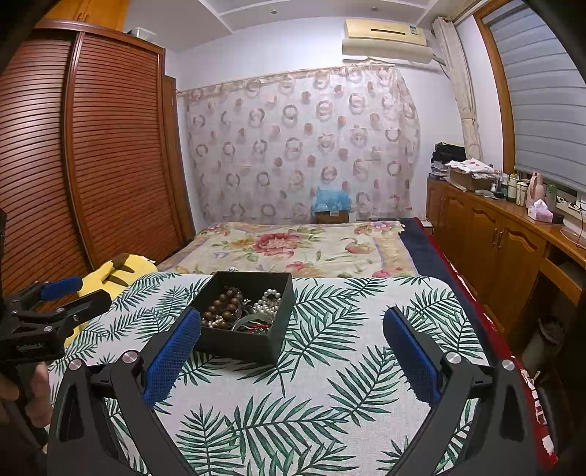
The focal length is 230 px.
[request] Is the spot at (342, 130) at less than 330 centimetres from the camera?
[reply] Yes
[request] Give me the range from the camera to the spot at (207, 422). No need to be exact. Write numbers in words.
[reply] Seventeen centimetres
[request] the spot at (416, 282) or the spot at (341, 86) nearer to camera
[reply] The spot at (416, 282)
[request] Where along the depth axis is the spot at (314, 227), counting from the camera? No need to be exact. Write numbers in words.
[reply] One hundred forty-five centimetres
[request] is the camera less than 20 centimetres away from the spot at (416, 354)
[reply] Yes
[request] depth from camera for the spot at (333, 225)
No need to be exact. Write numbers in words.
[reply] One hundred forty-five centimetres
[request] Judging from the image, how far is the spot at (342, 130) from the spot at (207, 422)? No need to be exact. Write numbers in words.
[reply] Two hundred sixteen centimetres
